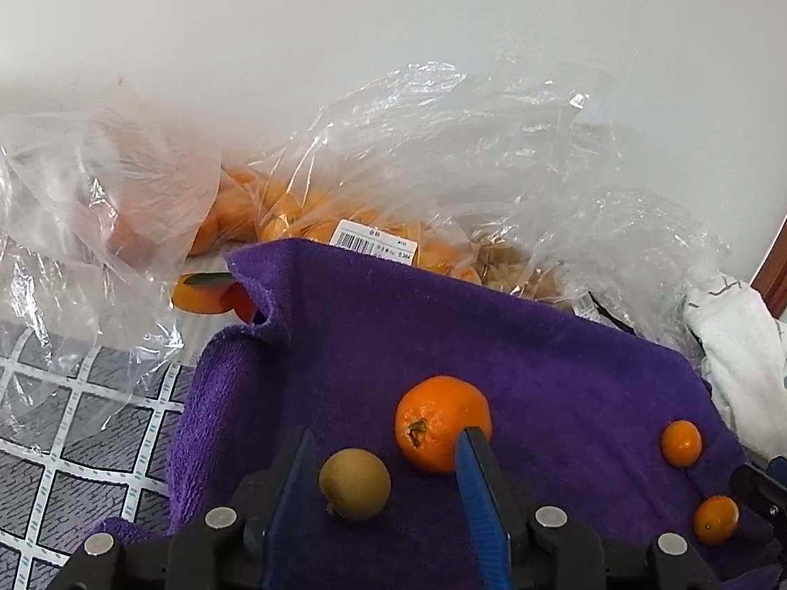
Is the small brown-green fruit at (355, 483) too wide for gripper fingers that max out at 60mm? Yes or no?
No.
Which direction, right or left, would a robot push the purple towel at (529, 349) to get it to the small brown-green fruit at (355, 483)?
Left.
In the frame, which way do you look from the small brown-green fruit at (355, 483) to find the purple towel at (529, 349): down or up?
Up.
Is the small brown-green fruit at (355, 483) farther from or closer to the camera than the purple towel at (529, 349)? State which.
Closer.
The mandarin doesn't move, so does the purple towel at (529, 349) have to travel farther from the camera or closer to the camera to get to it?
Closer.
